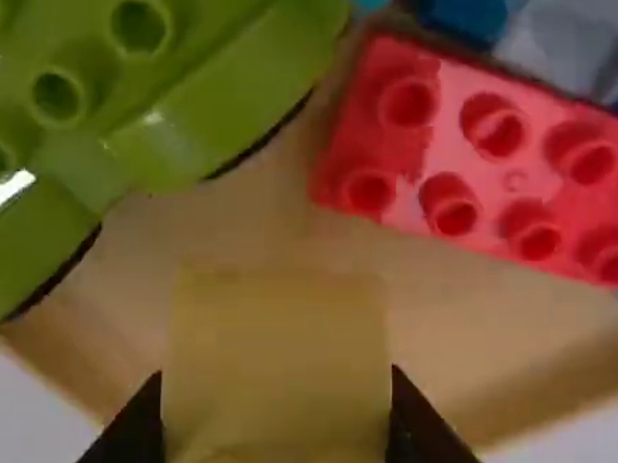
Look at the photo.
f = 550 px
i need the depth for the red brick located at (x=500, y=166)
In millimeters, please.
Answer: About 92 mm
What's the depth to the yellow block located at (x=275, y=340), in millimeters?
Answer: About 77 mm
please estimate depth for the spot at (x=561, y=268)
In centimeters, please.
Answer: About 10.3 cm
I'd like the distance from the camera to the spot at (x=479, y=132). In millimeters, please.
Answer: About 87 mm
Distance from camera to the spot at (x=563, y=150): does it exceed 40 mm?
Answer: Yep
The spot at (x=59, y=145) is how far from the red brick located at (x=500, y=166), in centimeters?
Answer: About 7.0 cm
